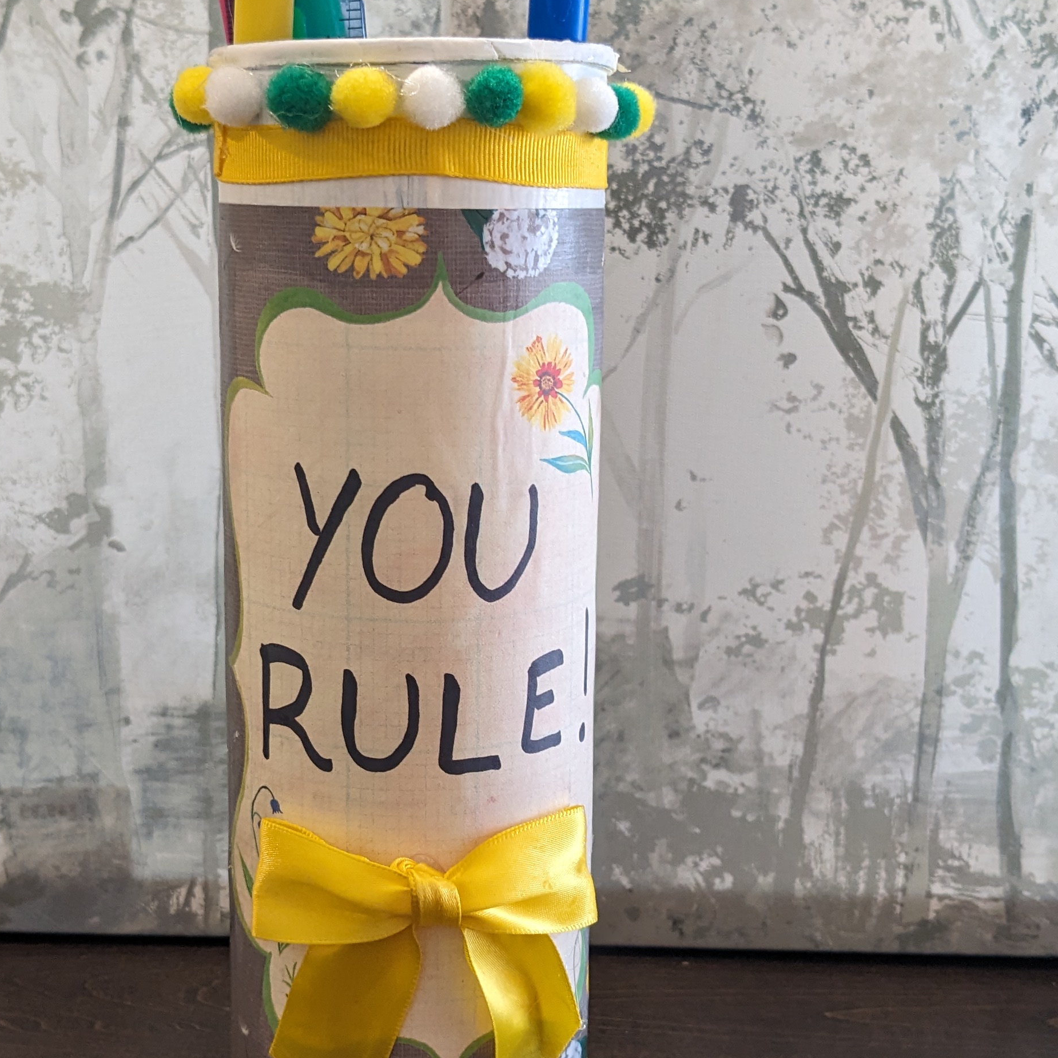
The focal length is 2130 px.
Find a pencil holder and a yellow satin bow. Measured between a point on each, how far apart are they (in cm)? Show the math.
Pencil holder: pixel (413, 629), depth ≈ 41.5 cm
Yellow satin bow: pixel (385, 954), depth ≈ 42.5 cm
Offset across the image ≈ 6.6 cm
Depth offset = 42.5 - 41.5 = 1.0 cm
Distance = √(offset across the image² + depth offset²) = √(6.6² + 1.0²) = 6.7 cm
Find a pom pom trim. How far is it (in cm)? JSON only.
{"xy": [415, 99], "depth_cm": 38.9}
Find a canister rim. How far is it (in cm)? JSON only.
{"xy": [413, 53], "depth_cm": 39.6}
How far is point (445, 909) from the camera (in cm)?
41.6
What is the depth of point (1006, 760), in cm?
54.2
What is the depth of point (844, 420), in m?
0.525
